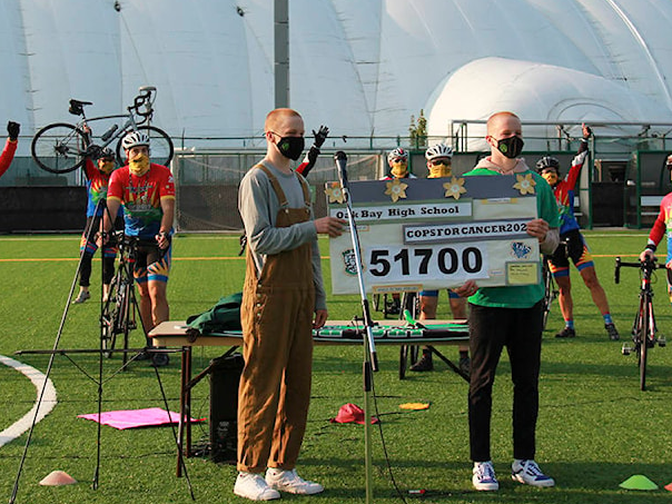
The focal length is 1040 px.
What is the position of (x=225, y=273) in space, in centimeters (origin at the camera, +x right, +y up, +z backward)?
(-210, -40, -1977)

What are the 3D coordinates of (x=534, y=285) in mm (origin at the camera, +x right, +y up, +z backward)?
(1161, -194, -6133)

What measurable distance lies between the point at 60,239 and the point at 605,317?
20.6 metres

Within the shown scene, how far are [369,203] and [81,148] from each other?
1422cm

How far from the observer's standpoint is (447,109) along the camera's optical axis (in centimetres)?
4574

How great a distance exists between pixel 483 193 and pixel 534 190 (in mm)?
308

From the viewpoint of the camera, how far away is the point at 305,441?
7.32 metres

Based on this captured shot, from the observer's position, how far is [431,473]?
6.48m

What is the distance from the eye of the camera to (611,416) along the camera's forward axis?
8035 millimetres

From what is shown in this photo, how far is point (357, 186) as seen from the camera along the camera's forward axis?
6.00 meters

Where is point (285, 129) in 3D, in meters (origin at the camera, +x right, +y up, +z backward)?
(-0.28, 0.68, -5.78)

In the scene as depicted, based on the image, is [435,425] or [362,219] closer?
[362,219]

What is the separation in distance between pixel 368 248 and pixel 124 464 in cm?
214

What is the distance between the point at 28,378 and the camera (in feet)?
31.3

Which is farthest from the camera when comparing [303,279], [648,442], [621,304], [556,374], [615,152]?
[615,152]

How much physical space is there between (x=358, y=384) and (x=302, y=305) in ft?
11.2

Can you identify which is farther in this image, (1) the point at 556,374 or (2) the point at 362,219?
(1) the point at 556,374

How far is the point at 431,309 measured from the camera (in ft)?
34.6

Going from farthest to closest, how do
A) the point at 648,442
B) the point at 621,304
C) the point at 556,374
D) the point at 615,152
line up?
1. the point at 615,152
2. the point at 621,304
3. the point at 556,374
4. the point at 648,442

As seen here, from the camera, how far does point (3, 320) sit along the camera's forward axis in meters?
13.3

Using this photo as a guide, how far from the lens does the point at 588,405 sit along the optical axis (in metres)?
8.45

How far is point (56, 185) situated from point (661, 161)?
68.9ft

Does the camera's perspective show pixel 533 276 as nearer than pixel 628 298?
Yes
